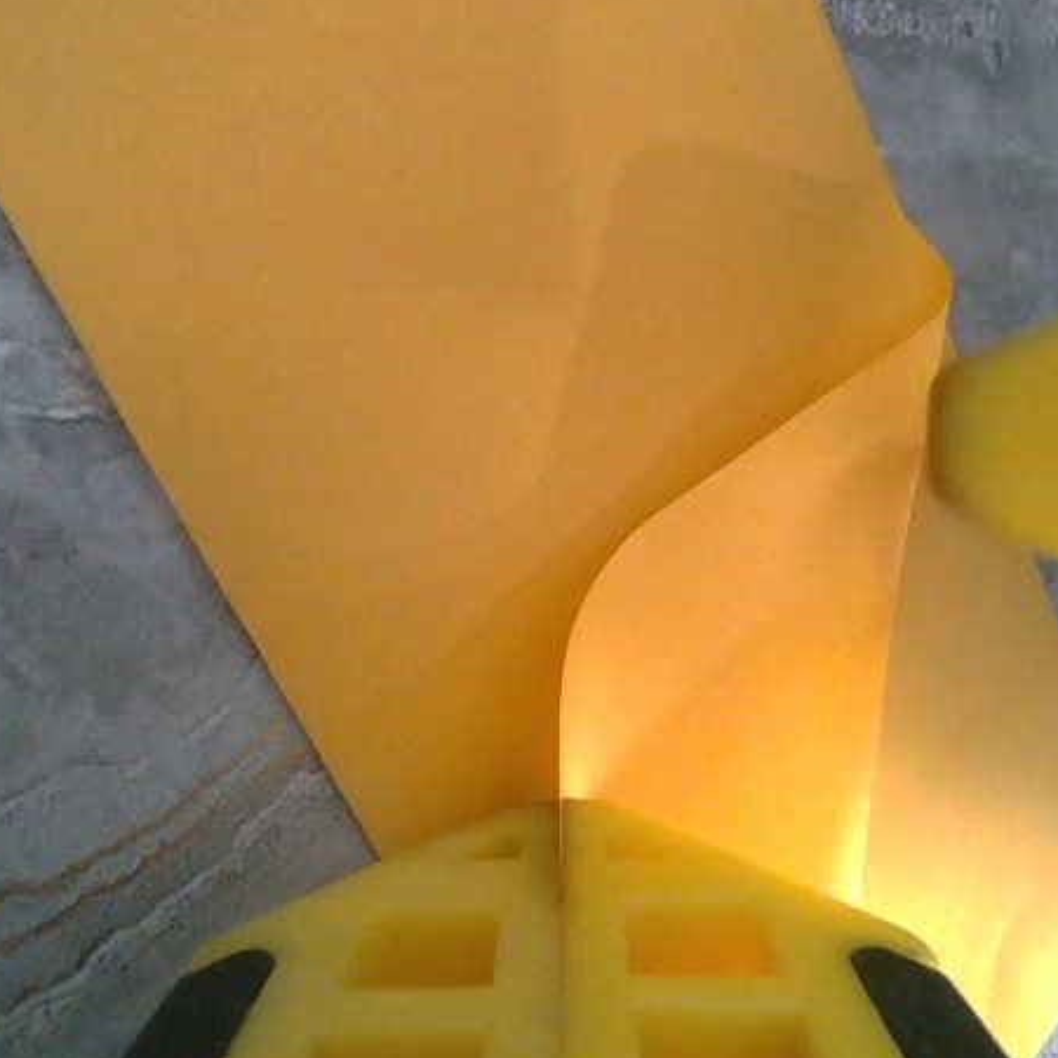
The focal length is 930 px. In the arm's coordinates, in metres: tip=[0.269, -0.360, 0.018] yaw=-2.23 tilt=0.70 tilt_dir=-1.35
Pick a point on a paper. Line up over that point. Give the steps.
Paper: pixel (501, 295)
Spot straight below the gripper: (544, 849)
Error right in the picture ≈ -0.006 m
Error up in the picture ≈ 0.056 m
Picture right, in the arm's axes = (cos(yaw), sin(yaw)) = (cos(-2.23), sin(-2.23)) = (-0.612, -0.790)
Picture up, in the arm's axes = (-sin(yaw), cos(yaw)) = (0.790, -0.612)
Move = error right * picture right + error up * picture up = -0.006 * (-0.612, -0.790) + 0.056 * (0.790, -0.612) = (0.048, -0.030) m
Target = tip + move = (0.269, -0.360) + (0.048, -0.030) = (0.317, -0.390) m
Distance to move = sqrt(0.048^2 + (-0.030)^2) = 0.057 m
Lined up before the move (within 0.02 m)? 0.057 >= 0.02, so no
